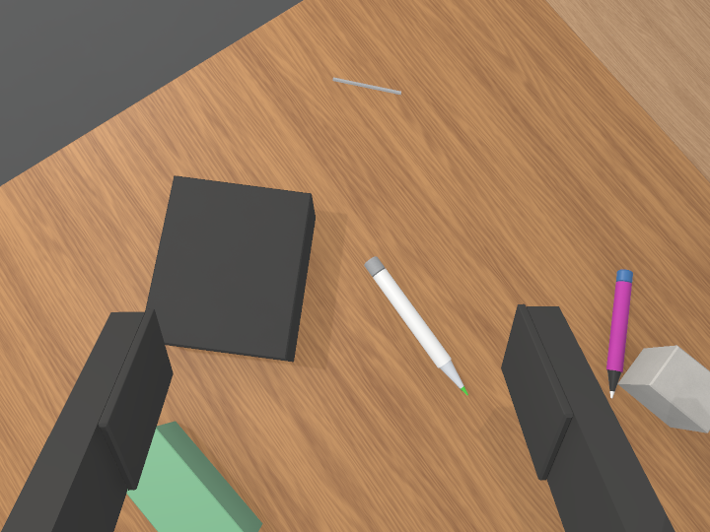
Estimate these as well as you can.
dist the pen near (618, 328) to the spot at pixel (401, 247): 164 mm
dist the marker near (413, 319) to the block near (187, 489): 179 mm
dist the box near (233, 268) to the spot at pixel (253, 2): 585 mm
dist the spot at pixel (158, 240) to the spot at pixel (499, 214): 256 mm
dist the spot at pixel (554, 225) to the spot at pixel (92, 202): 348 mm
